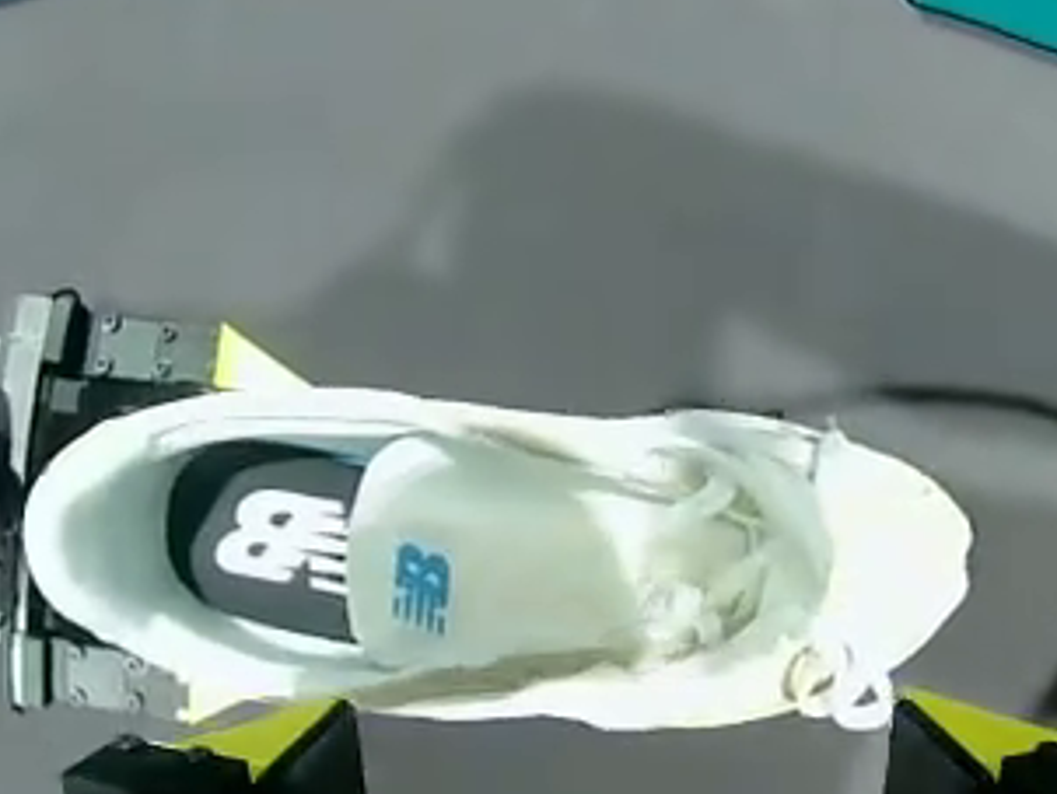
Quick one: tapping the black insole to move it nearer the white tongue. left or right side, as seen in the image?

left

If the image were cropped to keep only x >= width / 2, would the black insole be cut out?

yes

